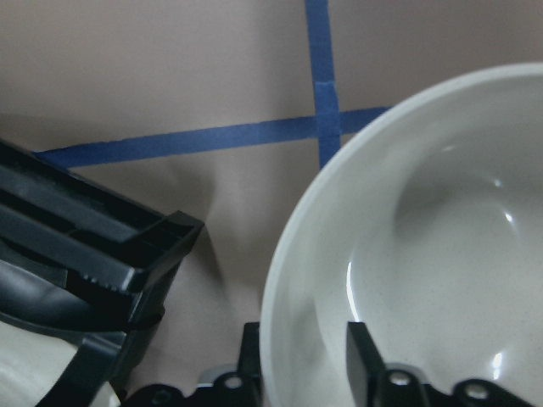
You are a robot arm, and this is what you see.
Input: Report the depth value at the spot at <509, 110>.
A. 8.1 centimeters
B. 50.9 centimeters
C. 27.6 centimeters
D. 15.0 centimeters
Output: D.
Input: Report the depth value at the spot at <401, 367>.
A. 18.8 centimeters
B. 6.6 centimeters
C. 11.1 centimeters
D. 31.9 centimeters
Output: C.
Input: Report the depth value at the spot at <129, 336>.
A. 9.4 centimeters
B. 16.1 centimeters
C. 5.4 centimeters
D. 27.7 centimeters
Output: B.
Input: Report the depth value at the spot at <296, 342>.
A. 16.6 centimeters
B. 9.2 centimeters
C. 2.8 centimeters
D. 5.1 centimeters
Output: A.
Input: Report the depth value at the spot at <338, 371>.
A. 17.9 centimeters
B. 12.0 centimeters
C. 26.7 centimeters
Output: A.
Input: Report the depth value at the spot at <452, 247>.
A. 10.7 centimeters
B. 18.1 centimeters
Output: B.
